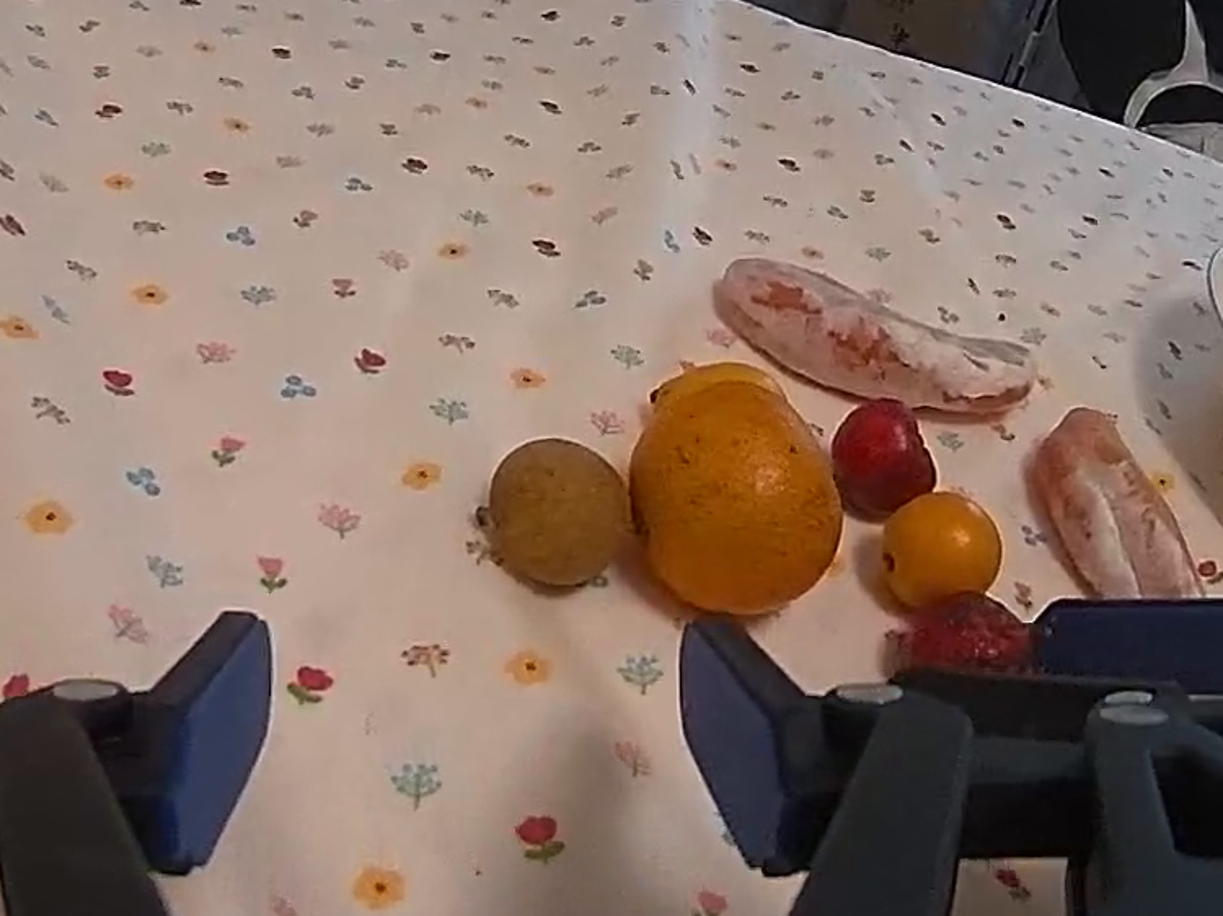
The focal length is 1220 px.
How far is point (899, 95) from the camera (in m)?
0.49
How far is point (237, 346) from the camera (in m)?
0.26
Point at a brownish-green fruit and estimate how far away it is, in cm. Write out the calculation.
Position in the image: (560, 512)
Edge pixels: (557, 439), (557, 590)
Apparent size = 590 - 439 = 151 px
Real size ≈ 2.8 cm
Depth = focal length · real size / apparent size = 1220 · 2.8 / 151 = 22.6 cm
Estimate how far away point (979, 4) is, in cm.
230.7
